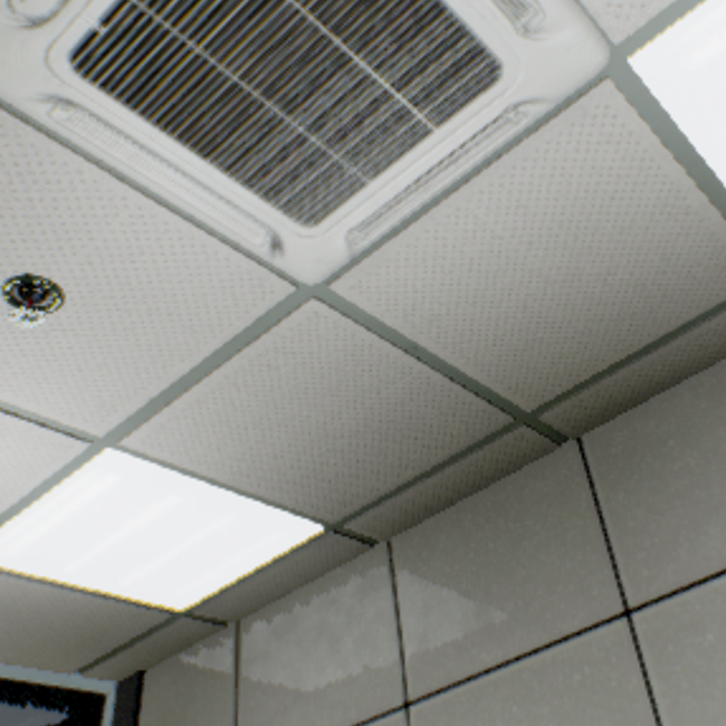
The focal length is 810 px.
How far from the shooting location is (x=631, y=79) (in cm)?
180

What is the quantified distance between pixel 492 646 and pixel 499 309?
4.17ft

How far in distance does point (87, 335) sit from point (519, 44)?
1.45 metres

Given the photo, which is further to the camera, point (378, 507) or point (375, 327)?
point (378, 507)

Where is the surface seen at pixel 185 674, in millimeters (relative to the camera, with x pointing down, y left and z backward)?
(1509, 817, -4201)

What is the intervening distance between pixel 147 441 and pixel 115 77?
1411mm

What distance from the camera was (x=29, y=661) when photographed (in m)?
4.25

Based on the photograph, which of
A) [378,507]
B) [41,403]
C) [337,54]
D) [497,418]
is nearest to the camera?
[337,54]

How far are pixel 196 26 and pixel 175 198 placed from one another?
1.51 feet

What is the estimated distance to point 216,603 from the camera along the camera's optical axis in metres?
3.89

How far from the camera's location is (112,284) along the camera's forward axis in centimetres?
227

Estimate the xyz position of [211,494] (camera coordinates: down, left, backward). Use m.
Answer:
(0.48, 0.53, -3.14)

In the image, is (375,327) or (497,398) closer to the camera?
(375,327)

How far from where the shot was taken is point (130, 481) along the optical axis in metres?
3.04

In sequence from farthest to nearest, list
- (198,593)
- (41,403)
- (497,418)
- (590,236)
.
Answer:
(198,593)
(497,418)
(41,403)
(590,236)

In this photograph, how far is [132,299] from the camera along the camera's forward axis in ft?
7.61

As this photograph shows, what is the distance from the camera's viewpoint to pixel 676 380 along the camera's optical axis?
8.93 feet

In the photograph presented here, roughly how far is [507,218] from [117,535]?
2061 millimetres

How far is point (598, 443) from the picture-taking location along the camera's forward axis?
2.90 meters

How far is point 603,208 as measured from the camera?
210 cm

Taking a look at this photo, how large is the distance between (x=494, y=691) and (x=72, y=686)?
2510 millimetres

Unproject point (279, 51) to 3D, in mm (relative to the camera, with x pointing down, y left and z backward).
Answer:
(-636, 158, -1682)

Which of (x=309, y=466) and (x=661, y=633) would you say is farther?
(x=309, y=466)
